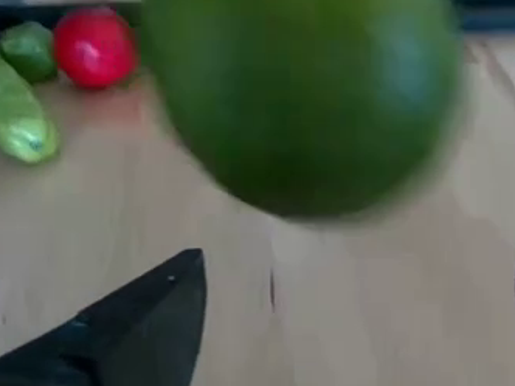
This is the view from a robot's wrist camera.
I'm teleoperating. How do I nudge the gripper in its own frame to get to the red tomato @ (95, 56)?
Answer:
Left 19.6 centimeters; up 1.7 centimeters; forward 34.3 centimeters.
